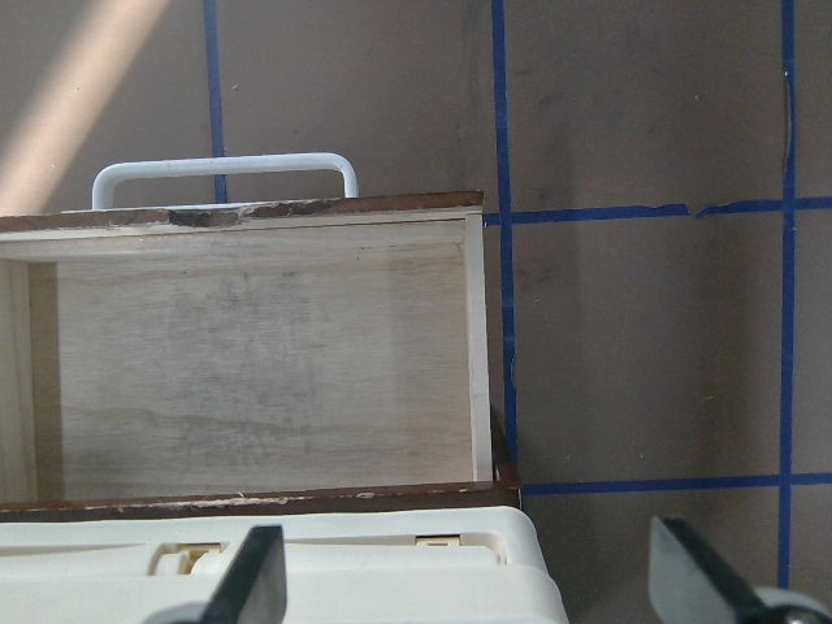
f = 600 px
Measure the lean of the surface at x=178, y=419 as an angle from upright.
roughly 85°

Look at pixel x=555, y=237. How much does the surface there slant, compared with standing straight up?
roughly 90°

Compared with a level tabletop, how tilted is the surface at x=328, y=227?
roughly 63°

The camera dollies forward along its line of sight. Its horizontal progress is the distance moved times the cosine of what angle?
roughly 84°

